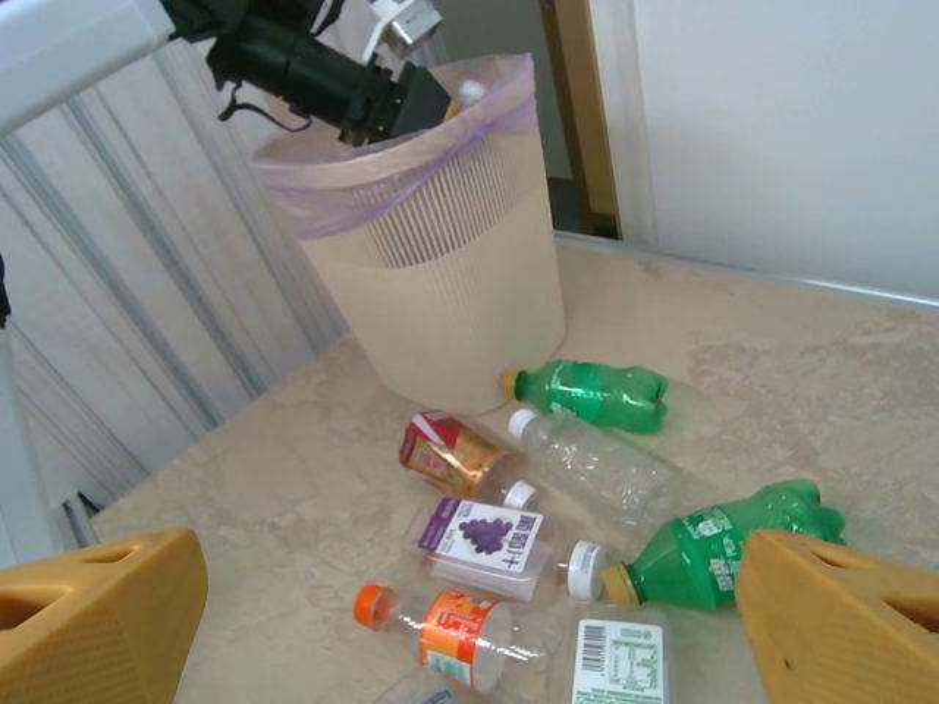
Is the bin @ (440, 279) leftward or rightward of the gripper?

Left

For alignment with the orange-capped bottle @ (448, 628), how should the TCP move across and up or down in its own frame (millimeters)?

Left 15 millimeters / down 265 millimeters

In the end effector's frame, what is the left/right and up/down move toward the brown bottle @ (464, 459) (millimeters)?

Left 6 millimeters / down 241 millimeters

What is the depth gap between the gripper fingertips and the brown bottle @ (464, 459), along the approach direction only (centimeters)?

33.8 centimeters

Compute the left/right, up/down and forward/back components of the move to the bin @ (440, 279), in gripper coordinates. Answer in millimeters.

Left 29 millimeters / down 106 millimeters / forward 425 millimeters

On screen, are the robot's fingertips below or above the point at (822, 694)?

Above

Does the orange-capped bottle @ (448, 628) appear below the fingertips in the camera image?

Yes

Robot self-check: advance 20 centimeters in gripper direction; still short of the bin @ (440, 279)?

Yes

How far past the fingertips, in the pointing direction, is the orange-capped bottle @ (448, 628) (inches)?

7.4 inches

